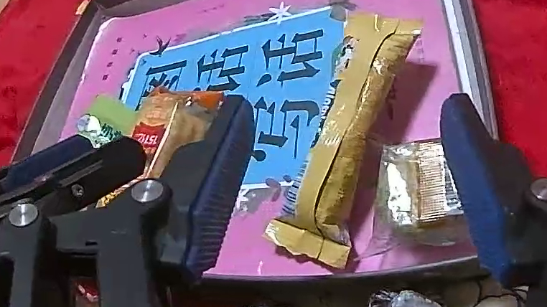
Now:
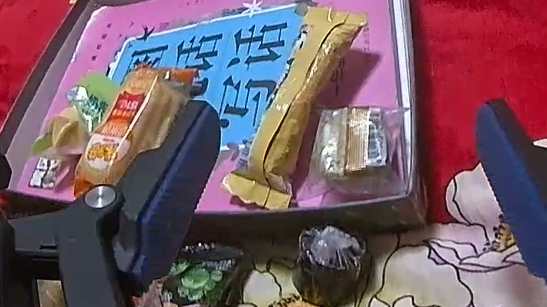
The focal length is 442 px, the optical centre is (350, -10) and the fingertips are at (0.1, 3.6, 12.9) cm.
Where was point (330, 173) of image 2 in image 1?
[401, 225]
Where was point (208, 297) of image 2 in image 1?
out of view
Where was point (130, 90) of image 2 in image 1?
[147, 121]
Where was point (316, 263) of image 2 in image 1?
out of view
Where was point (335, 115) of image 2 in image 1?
[400, 153]
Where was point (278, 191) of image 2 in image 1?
[334, 242]
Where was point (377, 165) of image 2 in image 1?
[458, 213]
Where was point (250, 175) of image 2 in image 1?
[299, 223]
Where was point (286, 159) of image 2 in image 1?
[341, 205]
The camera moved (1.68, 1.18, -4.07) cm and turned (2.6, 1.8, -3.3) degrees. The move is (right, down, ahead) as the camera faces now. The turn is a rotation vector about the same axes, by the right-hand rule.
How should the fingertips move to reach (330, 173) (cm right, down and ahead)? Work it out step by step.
In image 1: (401, 225)
Lens distortion: too large to triangulate
Estimated depth: about 17.9 cm
Right of the camera: about -0.9 cm
Down from the camera: about 7.9 cm
Offset = (right, down, depth) - fingertips = (-0.9, 7.9, 17.9) - (0.1, 3.6, 12.9) = (-1.0, 4.3, 5.0) cm
Between the fingers? no
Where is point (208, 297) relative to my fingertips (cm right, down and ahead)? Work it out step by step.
In image 1: out of view, so can't triangulate
Estimated depth: about 14.8 cm
Right of the camera: about -6.1 cm
Down from the camera: about 13.1 cm
Offset = (right, down, depth) - fingertips = (-6.1, 13.1, 14.8) - (0.1, 3.6, 12.9) = (-6.2, 9.5, 1.9) cm
Between the fingers? no
